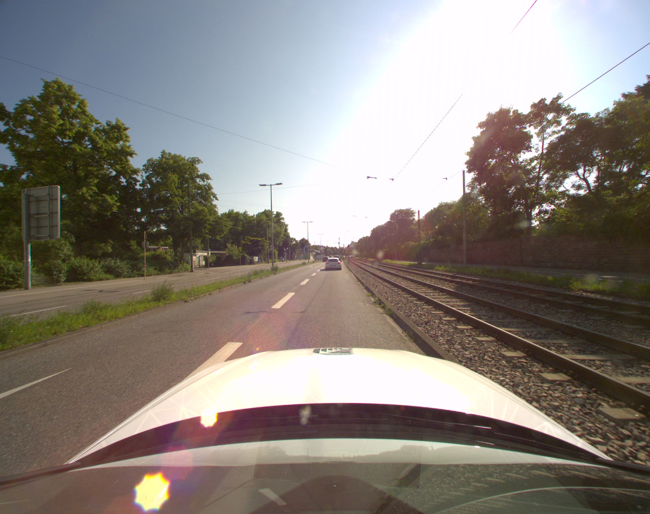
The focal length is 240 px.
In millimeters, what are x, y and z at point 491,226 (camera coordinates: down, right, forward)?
(-2700, 15030, 22510)

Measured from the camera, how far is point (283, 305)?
7658 mm

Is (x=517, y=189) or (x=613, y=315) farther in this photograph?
(x=517, y=189)

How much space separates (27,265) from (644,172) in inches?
1366

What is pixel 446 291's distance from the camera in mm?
9429

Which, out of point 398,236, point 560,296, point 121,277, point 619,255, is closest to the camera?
point 560,296

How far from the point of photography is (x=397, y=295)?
869 cm

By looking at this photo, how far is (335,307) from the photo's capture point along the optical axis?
7328 millimetres

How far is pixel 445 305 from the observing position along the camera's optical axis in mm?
6584

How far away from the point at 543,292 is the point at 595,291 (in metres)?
1.68

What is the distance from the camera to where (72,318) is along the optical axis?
5249 mm

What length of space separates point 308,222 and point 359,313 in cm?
4562

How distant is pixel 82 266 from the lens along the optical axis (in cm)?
1768

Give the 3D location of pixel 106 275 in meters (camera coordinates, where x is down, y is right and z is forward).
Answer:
(1.57, -17.80, 19.45)

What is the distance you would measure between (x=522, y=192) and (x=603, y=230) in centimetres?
791

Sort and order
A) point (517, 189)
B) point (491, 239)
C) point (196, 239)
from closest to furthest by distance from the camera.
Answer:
point (517, 189)
point (491, 239)
point (196, 239)

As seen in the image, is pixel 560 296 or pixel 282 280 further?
pixel 282 280

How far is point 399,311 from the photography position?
6.31 metres

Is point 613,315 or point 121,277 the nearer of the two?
point 613,315

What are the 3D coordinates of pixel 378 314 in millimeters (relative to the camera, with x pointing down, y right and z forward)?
(1554, 1317, 6543)

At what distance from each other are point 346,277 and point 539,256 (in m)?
14.4

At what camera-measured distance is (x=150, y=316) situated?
641 cm

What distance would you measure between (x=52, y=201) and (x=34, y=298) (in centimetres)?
620
